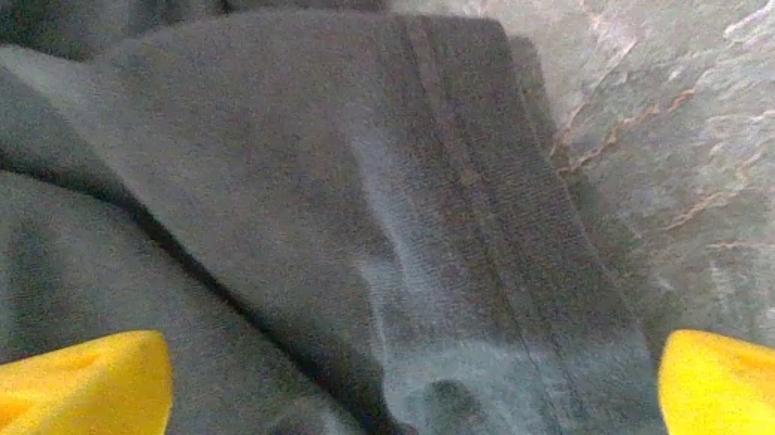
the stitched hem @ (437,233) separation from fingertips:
0.038m
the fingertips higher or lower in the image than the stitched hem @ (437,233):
lower
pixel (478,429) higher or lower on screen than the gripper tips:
lower
